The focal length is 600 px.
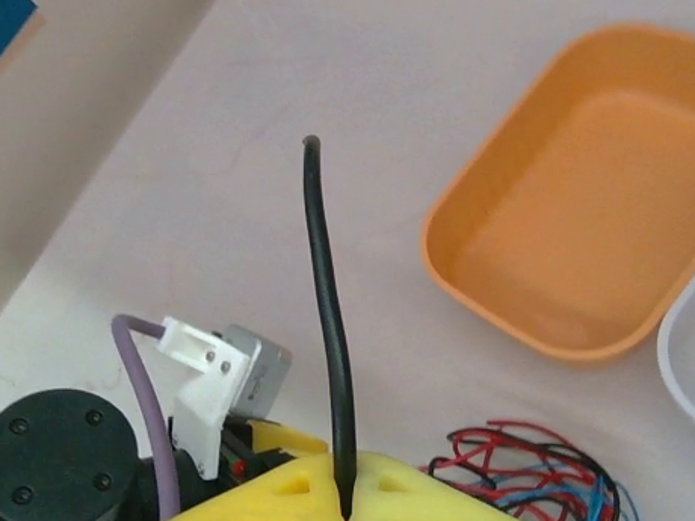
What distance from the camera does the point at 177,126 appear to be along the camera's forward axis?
672 millimetres

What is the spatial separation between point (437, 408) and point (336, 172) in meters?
0.242

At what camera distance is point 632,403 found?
38.0 centimetres

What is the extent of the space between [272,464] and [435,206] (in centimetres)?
20.9

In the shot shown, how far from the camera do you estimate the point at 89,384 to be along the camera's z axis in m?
0.550

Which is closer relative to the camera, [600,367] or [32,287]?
[600,367]

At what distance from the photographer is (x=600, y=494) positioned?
1.162 ft

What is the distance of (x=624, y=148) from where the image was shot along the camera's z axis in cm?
45.8

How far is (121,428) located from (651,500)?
12.12 inches

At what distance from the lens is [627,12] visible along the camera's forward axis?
1.701 feet

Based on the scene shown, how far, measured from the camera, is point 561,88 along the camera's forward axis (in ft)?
1.508

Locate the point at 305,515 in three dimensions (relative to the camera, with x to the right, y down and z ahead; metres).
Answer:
(-0.005, 0.031, 0.071)

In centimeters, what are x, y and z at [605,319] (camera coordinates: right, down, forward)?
(17.6, 4.0, 40.7)

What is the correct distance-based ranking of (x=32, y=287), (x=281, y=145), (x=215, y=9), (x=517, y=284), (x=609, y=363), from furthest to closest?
(x=215, y=9), (x=32, y=287), (x=281, y=145), (x=517, y=284), (x=609, y=363)

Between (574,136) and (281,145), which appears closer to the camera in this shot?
(574,136)

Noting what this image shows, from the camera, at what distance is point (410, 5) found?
620mm

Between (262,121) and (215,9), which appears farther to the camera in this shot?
(215,9)

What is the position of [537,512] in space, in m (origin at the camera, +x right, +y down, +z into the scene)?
(0.117, 0.156, 0.364)

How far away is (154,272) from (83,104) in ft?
0.911

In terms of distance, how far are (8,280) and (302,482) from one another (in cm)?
74.0

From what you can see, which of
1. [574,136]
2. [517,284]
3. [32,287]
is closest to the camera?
[517,284]

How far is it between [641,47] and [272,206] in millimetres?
330

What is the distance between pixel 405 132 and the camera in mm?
548
